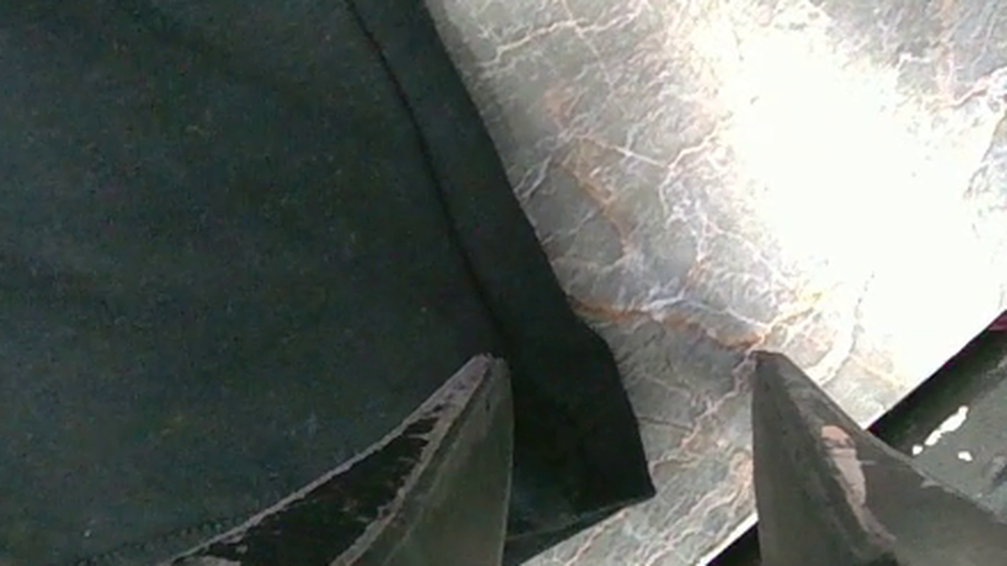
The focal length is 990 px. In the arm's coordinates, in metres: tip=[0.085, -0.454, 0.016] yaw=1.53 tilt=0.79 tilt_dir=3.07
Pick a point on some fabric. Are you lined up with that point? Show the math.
Fabric: at (97, 241)
Spot straight below the gripper: (628, 373)
Error right in the image ≈ -0.080 m
Error up in the image ≈ 0.022 m
Image right, in the arm's axes = (cos(yaw), sin(yaw)) = (cos(1.53), sin(1.53)) = (0.041, 0.999)
Image up, in the arm's axes = (-sin(yaw), cos(yaw)) = (-0.999, 0.041)
Move = error right · image right + error up · image up = -0.080 · (0.041, 0.999) + 0.022 · (-0.999, 0.041) = (-0.025, -0.079) m
Target = tip + move = (0.085, -0.454) + (-0.025, -0.079) = (0.060, -0.533) m
Distance to move = √((-0.025)² + (-0.079)²) = 0.083 m
Lined up (within 0.02 m)? 0.083 ≥ 0.02, so no
